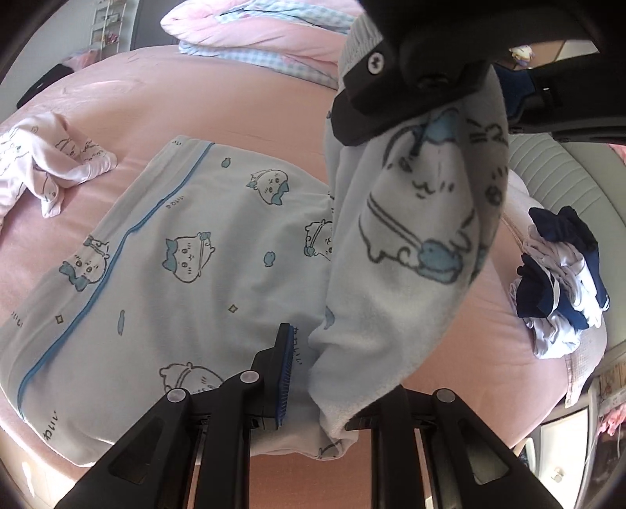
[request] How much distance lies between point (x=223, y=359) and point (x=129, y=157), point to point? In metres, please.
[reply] The distance from point (x=223, y=359) to point (x=129, y=157) is 0.227 m.
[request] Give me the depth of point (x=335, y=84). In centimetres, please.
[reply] Looking through the camera, point (x=335, y=84) is about 59.9 cm away.
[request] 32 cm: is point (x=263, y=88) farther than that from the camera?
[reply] yes
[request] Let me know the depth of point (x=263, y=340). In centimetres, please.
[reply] From where the picture was taken, point (x=263, y=340) is about 13.3 cm away.
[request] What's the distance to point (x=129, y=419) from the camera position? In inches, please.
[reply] Seen from the camera, point (x=129, y=419) lies at a depth of 3.3 in.
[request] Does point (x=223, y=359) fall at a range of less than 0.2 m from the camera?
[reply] yes
